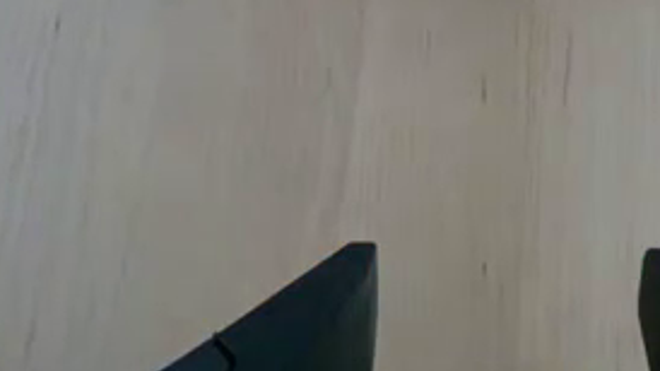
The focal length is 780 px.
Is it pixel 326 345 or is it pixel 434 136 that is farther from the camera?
pixel 434 136

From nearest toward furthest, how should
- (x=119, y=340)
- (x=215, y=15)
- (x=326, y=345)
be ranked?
(x=326, y=345) < (x=119, y=340) < (x=215, y=15)

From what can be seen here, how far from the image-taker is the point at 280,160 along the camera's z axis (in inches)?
7.47

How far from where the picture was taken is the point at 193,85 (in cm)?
19.0

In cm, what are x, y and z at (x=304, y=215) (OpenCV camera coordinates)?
(-0.5, 0.7, 18.7)

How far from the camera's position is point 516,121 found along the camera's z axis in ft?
0.667

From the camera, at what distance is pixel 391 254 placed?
18.9 cm

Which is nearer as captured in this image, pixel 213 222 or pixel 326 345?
pixel 326 345

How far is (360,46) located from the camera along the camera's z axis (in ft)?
0.658

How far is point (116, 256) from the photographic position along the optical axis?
0.584 feet

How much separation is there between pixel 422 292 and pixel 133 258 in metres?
0.066

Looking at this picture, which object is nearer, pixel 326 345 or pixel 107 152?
pixel 326 345

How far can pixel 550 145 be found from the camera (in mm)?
204

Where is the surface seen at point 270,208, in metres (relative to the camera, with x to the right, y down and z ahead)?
(-0.013, 0.005, 0.186)

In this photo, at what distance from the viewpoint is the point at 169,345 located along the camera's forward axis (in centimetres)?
17.5

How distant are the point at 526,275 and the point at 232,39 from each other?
0.308 feet

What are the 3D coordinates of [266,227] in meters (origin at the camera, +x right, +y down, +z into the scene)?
(-0.014, 0.010, 0.185)

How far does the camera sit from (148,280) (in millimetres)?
178

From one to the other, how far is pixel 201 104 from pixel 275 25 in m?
0.028

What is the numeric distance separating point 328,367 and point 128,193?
0.372 feet

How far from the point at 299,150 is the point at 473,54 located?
55 millimetres

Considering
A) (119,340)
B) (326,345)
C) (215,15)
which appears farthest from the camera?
(215,15)

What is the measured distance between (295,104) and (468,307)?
65 mm
